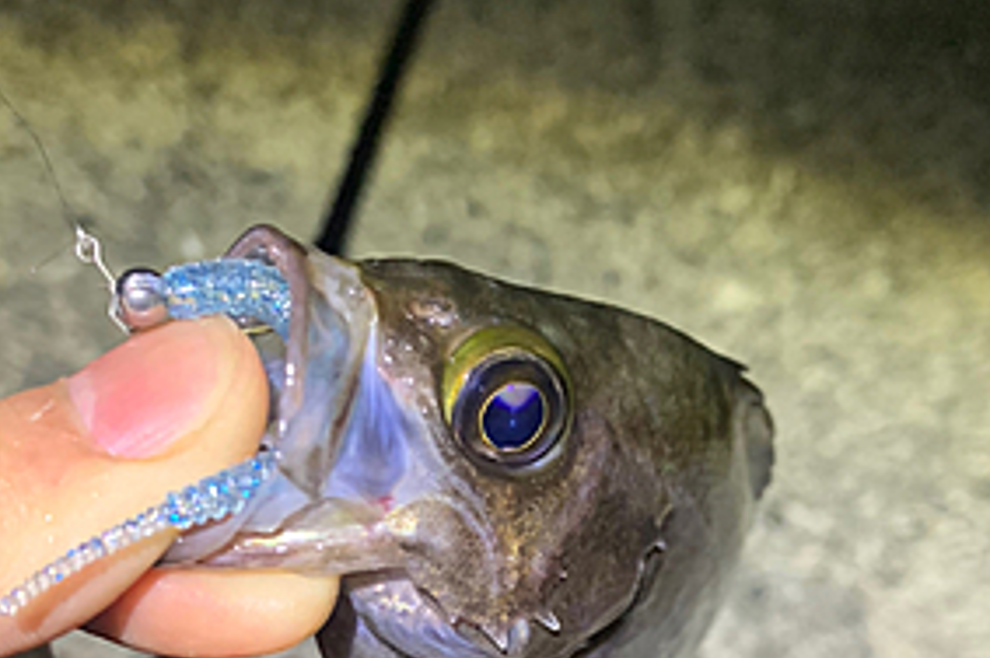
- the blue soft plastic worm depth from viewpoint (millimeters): 118
